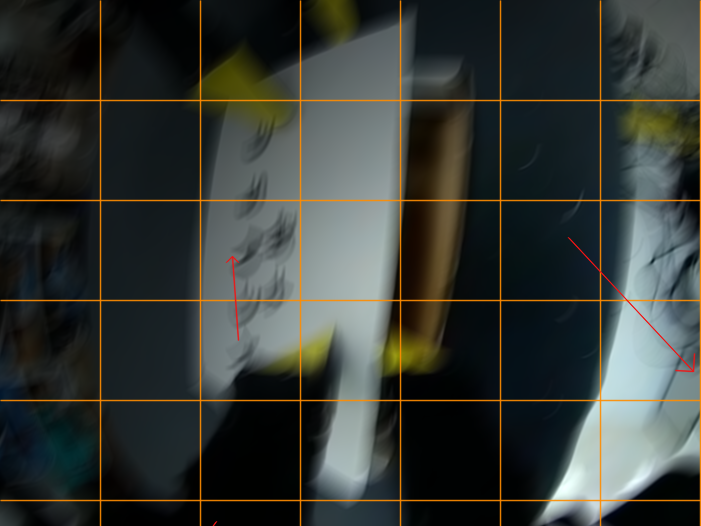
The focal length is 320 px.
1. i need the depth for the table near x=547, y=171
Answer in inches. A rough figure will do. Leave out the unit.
5
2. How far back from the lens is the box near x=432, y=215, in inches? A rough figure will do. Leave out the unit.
6
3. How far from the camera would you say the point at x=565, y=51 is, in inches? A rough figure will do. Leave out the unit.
4
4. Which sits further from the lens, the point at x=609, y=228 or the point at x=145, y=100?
point at x=145, y=100
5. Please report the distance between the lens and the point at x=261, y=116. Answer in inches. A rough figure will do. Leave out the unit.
4
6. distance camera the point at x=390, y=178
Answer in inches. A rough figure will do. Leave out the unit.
4
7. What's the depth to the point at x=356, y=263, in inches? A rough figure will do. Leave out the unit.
4
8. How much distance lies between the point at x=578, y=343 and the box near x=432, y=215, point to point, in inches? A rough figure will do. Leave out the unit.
4
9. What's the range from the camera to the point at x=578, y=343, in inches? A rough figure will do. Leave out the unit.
5
